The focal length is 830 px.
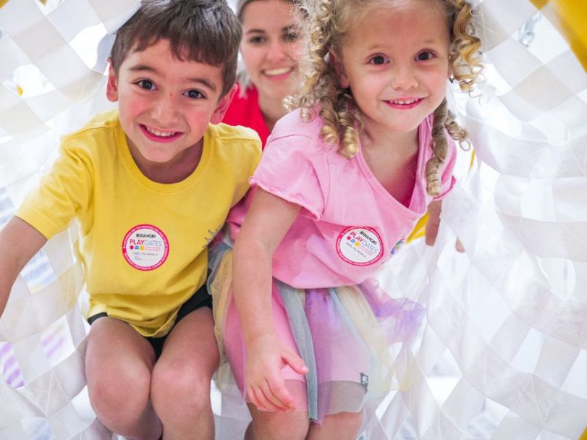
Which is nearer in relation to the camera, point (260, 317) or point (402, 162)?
point (260, 317)

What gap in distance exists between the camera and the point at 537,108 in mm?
1160

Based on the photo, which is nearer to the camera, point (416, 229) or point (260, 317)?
point (260, 317)

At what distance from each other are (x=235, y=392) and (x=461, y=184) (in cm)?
52

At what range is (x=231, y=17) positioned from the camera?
49.7 inches

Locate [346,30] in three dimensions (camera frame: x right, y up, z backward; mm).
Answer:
(76, 273, -1194)

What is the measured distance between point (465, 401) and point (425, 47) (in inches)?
21.2

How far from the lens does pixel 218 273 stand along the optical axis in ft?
4.22

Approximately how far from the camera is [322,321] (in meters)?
1.25

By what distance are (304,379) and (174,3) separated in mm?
577

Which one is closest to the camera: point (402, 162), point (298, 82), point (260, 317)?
point (260, 317)

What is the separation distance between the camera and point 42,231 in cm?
113

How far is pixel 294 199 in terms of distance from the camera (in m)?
1.14

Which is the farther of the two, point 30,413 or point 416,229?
point 416,229

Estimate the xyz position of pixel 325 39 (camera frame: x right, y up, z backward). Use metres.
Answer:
(0.05, 0.27, -1.23)

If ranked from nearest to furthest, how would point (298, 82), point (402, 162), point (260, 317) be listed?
point (260, 317) → point (402, 162) → point (298, 82)

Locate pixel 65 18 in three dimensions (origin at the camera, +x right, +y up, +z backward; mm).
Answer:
(-332, 294, -1195)

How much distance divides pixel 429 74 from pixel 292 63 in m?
0.48

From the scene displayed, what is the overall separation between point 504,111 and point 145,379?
2.28 feet

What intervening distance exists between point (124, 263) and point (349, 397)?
389 millimetres

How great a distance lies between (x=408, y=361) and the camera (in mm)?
1362

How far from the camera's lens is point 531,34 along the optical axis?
141 cm

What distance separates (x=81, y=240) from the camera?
4.36ft
